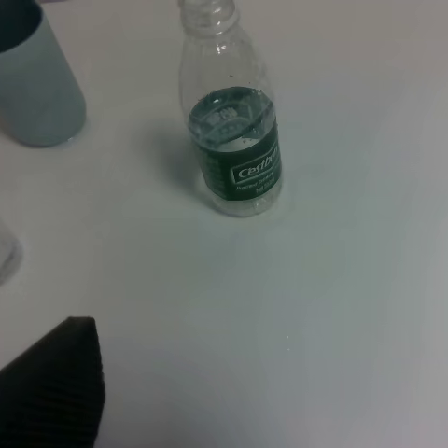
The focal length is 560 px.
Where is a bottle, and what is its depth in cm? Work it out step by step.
Position in the image: (226, 92)
Edges: (184, 113), (273, 98)
Span in pixels = sqrt((273 - 184)^2 + (113 - 98)^2) = 90 px
True span ≈ 5.6 cm
Depth = focal length * true span / span in pixels = 560 * 5.6 / 90 = 34.8 cm
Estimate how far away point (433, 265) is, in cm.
37.7
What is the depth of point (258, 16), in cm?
55.9
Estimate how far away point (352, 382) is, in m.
0.336
